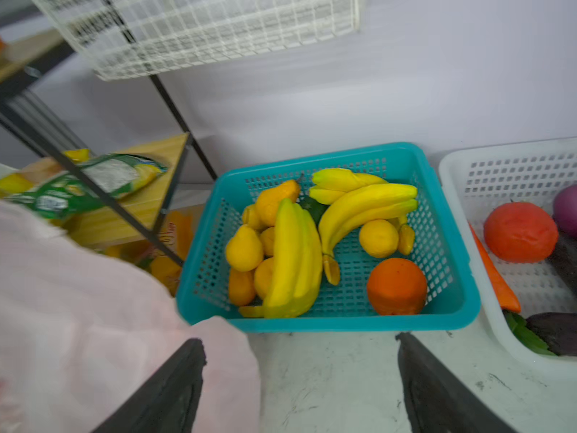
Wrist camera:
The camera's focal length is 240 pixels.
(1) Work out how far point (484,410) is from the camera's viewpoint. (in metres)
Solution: 0.059 metres.
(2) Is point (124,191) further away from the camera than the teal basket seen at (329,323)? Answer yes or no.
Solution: Yes.
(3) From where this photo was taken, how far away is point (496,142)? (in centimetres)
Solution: 36.5 centimetres.
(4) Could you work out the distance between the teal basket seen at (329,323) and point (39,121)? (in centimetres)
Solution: 76.3 centimetres.
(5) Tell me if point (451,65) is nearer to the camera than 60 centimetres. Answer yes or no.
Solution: Yes.
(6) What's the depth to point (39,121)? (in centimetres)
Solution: 57.8 centimetres.
